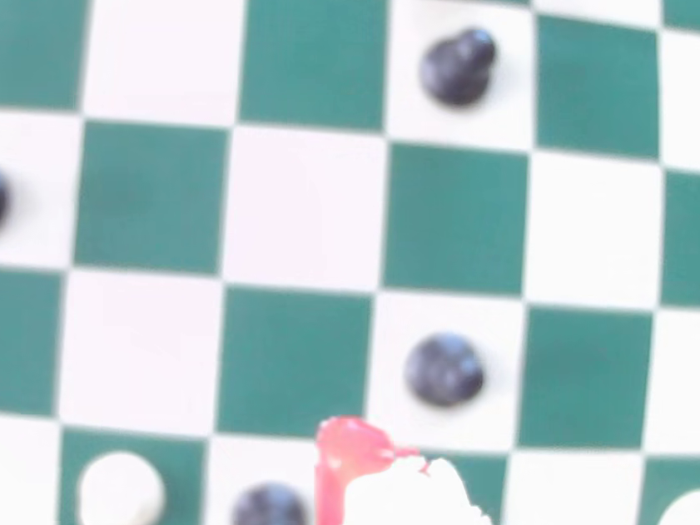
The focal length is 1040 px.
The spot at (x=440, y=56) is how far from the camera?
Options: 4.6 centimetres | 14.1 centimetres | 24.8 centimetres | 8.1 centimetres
24.8 centimetres
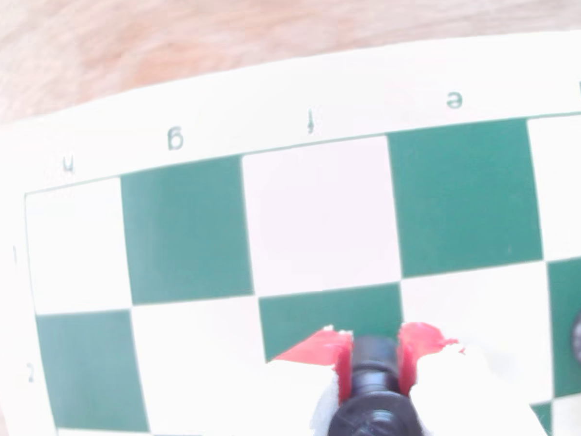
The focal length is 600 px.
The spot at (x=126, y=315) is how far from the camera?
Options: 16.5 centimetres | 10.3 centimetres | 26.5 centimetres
16.5 centimetres
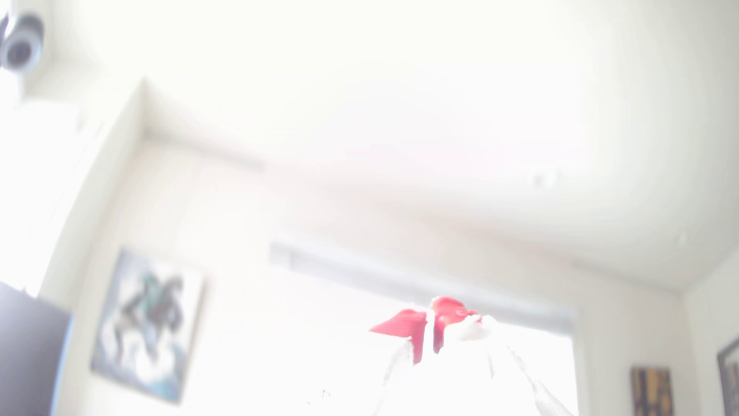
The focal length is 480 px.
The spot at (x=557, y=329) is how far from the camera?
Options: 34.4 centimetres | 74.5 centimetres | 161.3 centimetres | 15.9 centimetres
161.3 centimetres
